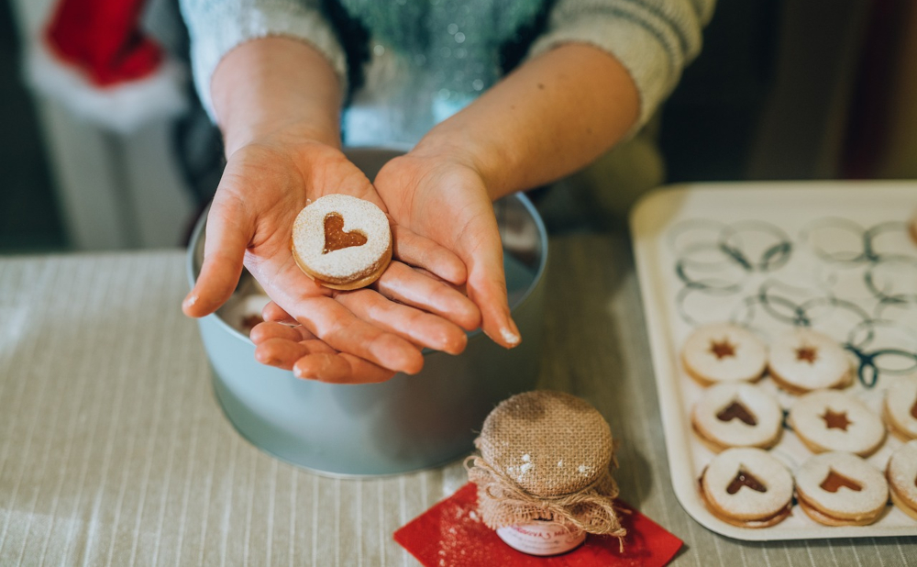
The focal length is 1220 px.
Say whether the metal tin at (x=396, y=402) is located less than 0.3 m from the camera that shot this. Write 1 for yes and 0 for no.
0
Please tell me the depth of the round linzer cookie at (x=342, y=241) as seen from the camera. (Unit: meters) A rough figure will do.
The estimated depth of the round linzer cookie at (x=342, y=241) from the camera is 0.67 m.
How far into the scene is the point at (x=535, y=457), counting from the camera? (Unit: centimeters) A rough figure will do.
The distance from the camera to the point at (x=535, y=457) is 63 cm.
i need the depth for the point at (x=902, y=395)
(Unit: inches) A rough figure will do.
In this image, the depth of the point at (x=902, y=395) is roughly 28 in.
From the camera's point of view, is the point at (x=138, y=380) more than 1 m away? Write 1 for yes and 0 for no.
0
